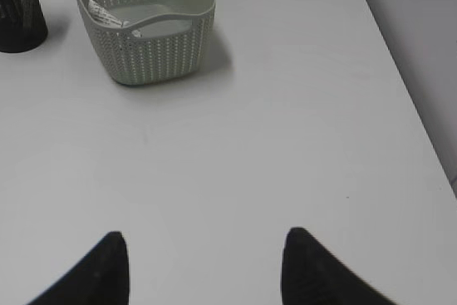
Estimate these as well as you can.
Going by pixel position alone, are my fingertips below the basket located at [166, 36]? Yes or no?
Yes.
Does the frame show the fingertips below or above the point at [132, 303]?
Above.
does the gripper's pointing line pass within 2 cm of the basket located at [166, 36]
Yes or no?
No.
